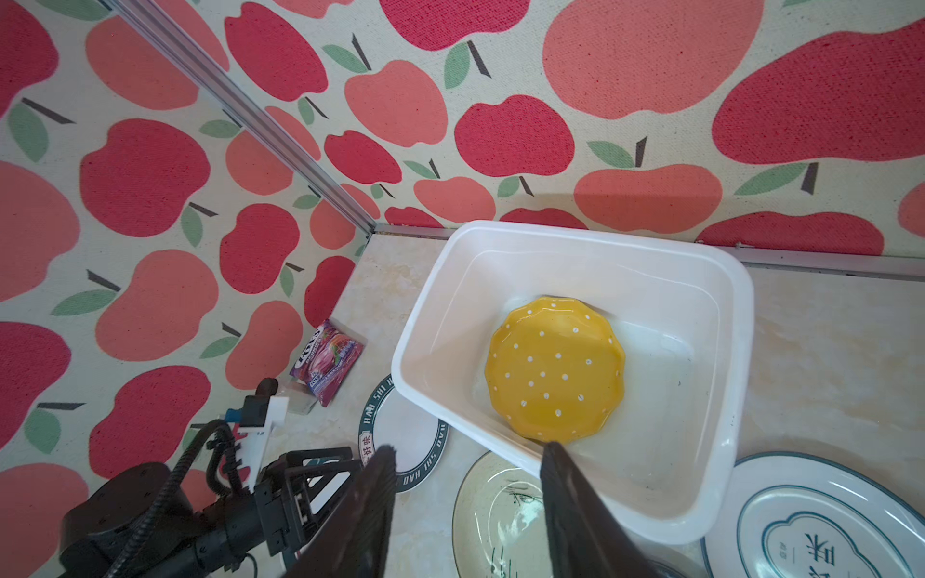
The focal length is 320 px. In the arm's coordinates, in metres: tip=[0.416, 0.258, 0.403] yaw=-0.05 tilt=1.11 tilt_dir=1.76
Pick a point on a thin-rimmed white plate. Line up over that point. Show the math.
Thin-rimmed white plate: at (811, 520)
Going straight down, the gripper lands at: (603, 502)
Gap right in the image ≈ 0.186 m
Gap up in the image ≈ -0.015 m
Image right, in the arm's axes = (cos(yaw), sin(yaw)) = (cos(-0.05), sin(-0.05)) = (0.999, -0.050)
Image up, in the arm's axes = (-sin(yaw), cos(yaw)) = (0.050, 0.999)
Move = gap right · image right + gap up · image up = 0.186 · (0.999, -0.050) + (-0.015) · (0.050, 0.999) = (0.185, -0.024) m
Goal = tip + move = (0.416, 0.258) + (0.185, -0.024) = (0.601, 0.234) m
Length of the move = √(0.185² + (-0.024)²) = 0.187 m
Lined up before moving (within 0.02 m)? 0.187 ≥ 0.02, so no
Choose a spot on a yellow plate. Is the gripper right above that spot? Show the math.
Yellow plate: at (557, 358)
Going straight down, the gripper lands at: (603, 502)
Gap right in the image ≈ -0.024 m
Gap up in the image ≈ 0.161 m
Image right, in the arm's axes = (cos(yaw), sin(yaw)) = (cos(-0.05), sin(-0.05)) = (0.999, -0.050)
Image up, in the arm's axes = (-sin(yaw), cos(yaw)) = (0.050, 0.999)
Move = gap right · image right + gap up · image up = -0.024 · (0.999, -0.050) + 0.161 · (0.050, 0.999) = (-0.016, 0.162) m
Goal = tip + move = (0.416, 0.258) + (-0.016, 0.162) = (0.400, 0.420) m
Length of the move = √((-0.016)² + 0.162²) = 0.163 m
Lined up (within 0.02 m)? 0.163 ≥ 0.02, so no
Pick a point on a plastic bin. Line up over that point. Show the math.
Plastic bin: at (672, 294)
Going straight down, the gripper lands at: (603, 502)
Gap right in the image ≈ 0.126 m
Gap up in the image ≈ 0.188 m
Image right, in the arm's axes = (cos(yaw), sin(yaw)) = (cos(-0.05), sin(-0.05)) = (0.999, -0.050)
Image up, in the arm's axes = (-sin(yaw), cos(yaw)) = (0.050, 0.999)
Move = gap right · image right + gap up · image up = 0.126 · (0.999, -0.050) + 0.188 · (0.050, 0.999) = (0.135, 0.182) m
Goal = tip + move = (0.416, 0.258) + (0.135, 0.182) = (0.551, 0.440) m
Length of the move = √(0.135² + 0.182²) = 0.227 m
Lined up before moving (within 0.02 m)? 0.227 ≥ 0.02, so no
